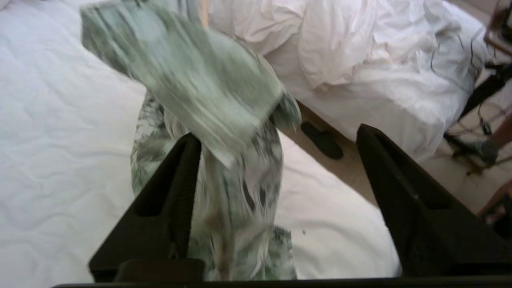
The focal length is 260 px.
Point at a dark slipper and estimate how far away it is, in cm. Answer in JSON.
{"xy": [321, 137], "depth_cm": 133.6}
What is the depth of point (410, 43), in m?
0.940
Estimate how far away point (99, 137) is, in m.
0.531
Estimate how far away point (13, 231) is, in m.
0.416
